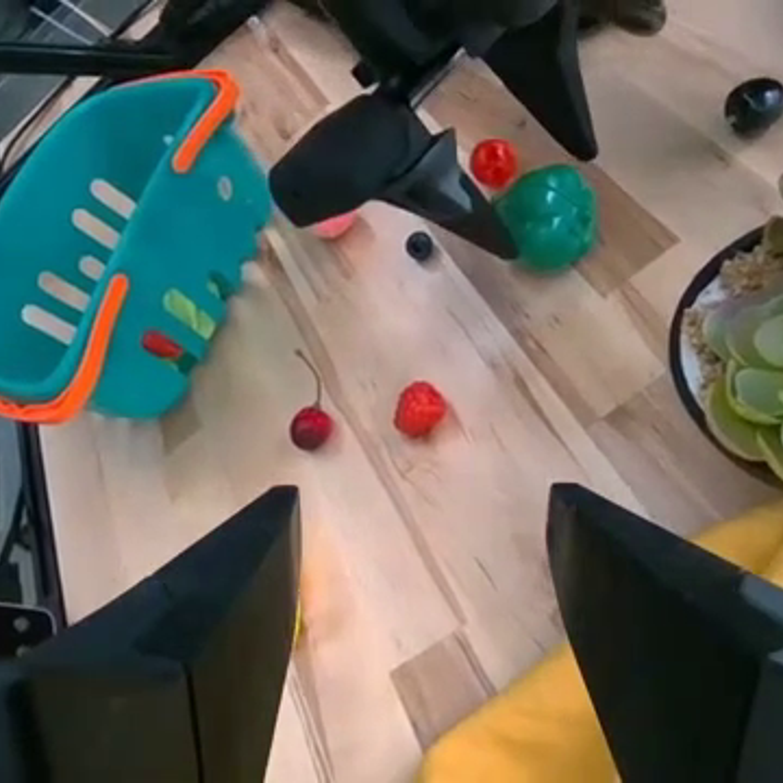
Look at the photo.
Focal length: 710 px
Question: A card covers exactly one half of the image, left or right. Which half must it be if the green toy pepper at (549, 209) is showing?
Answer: left

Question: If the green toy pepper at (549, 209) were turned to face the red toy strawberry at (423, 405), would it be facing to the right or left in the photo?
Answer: left

